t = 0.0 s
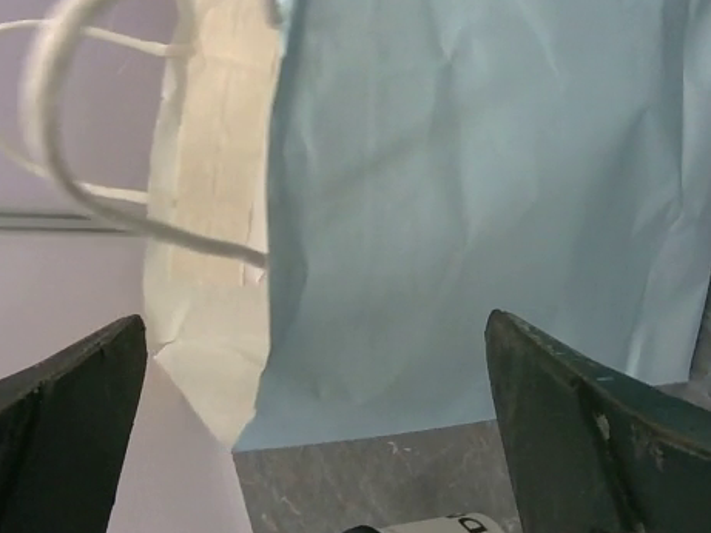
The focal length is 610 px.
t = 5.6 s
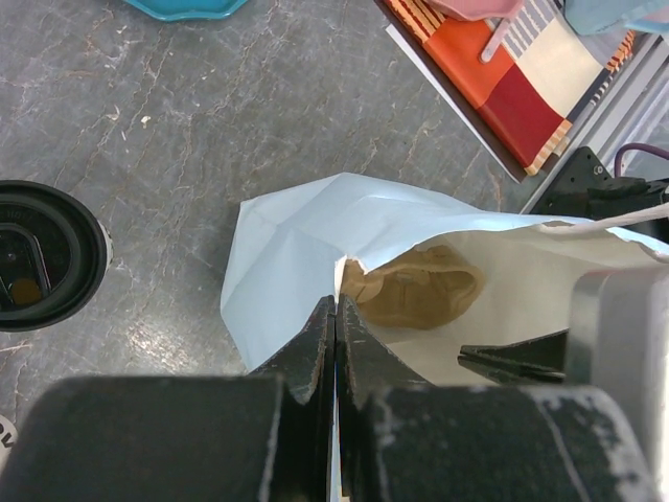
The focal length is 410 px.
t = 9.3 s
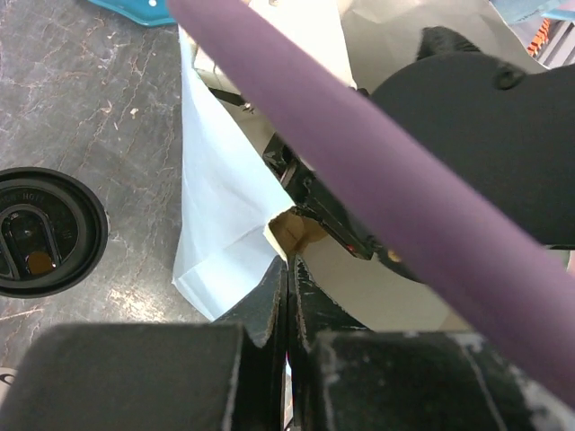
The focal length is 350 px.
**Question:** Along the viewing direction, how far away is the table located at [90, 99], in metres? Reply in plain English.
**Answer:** Maybe 0.342 metres.

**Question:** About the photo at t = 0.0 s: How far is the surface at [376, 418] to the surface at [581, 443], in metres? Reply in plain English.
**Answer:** I get 0.123 metres.

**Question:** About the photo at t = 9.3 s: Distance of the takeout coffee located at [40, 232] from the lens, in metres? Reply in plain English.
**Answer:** Its depth is about 0.228 metres.

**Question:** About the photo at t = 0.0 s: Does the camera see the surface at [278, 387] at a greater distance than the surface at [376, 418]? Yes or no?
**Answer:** no

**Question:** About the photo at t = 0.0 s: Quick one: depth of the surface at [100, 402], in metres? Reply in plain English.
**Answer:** It's 0.116 metres away.

